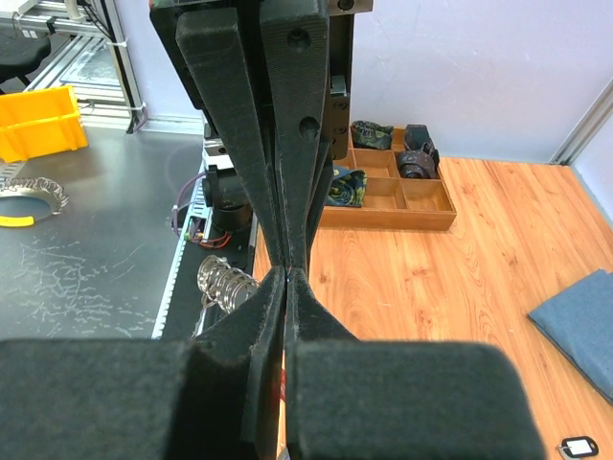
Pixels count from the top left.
Question: how far apart the spot at pixel (x=455, y=103) and the spot at pixel (x=100, y=262)
Options: 149.6 centimeters | 77.3 centimeters
Answer: 77.3 centimeters

Question: Depth-wise, the spot at pixel (x=100, y=262) or the spot at pixel (x=455, y=103): which comes first?
Options: the spot at pixel (x=100, y=262) | the spot at pixel (x=455, y=103)
Answer: the spot at pixel (x=100, y=262)

Question: i need the depth for the spot at pixel (x=306, y=349)
Options: 3.3 centimeters | 2.1 centimeters | 5.2 centimeters
Answer: 3.3 centimeters

